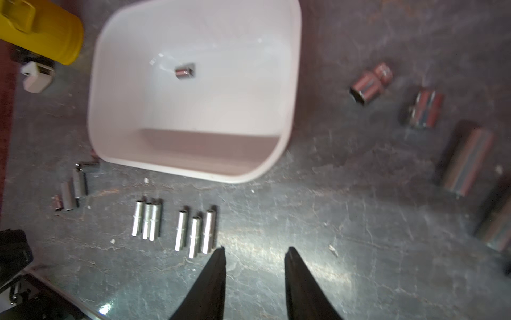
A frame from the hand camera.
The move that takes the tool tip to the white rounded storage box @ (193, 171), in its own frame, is 5.3 cm left, 0.6 cm up and 7.4 cm forward.
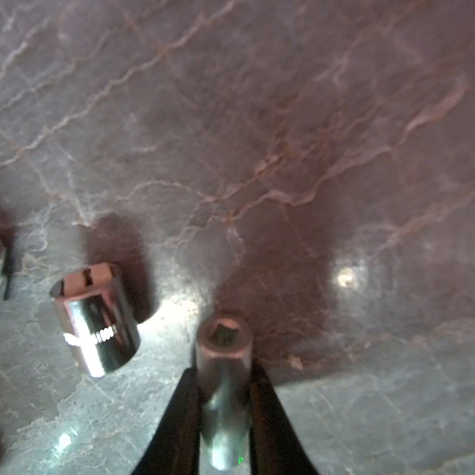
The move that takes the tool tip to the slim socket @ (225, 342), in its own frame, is 0.0 cm right, 2.6 cm up and 0.5 cm back.
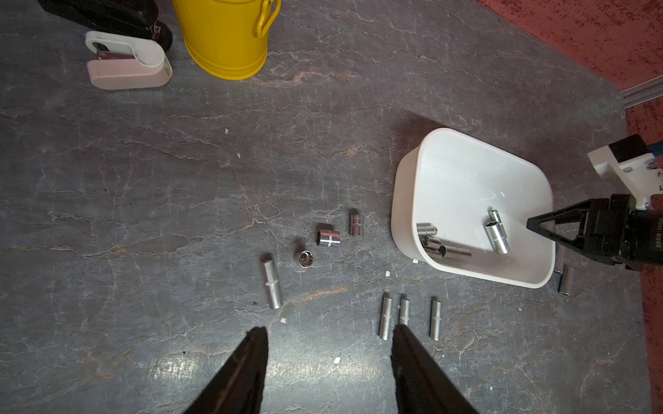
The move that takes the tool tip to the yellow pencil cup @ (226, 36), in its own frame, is 9.6 cm left, 12.2 cm up and 19.9 cm forward.
